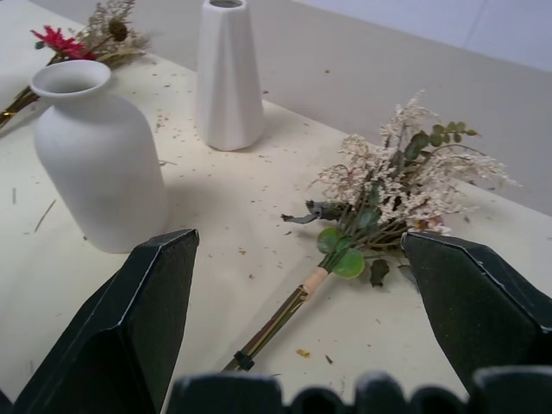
Measured from the camera, is the spot at (444,245) farther than the spot at (183,163)? Write 1 for yes and 0 for no.
Answer: 0
If I drew a straight line from the spot at (261,264) to the spot at (333,191), how long would it be? No need to be exact. Tell me briefly.
Answer: Roughly 3 inches in a straight line.
How far is the spot at (183,163) located from the spot at (298,128)? No need to be exact. Tell me briefly.
Answer: My estimate is 5 inches.
What's the additional depth of the spot at (298,128) compared with the spot at (333,244)? No need to be exact. Tell me briefly.
Answer: Roughly 6 inches.
The spot at (261,264): more than 13 inches from the lens or not? Write 1 for yes and 0 for no.
Answer: 0
How far does the camera sit from the spot at (388,244)? No need to be exact. Tell me briefly.
Answer: Roughly 10 inches from the viewpoint.
What's the distance to the spot at (333,191) from the camera position? No need to be exact. Tell me briefly.
Answer: About 10 inches.
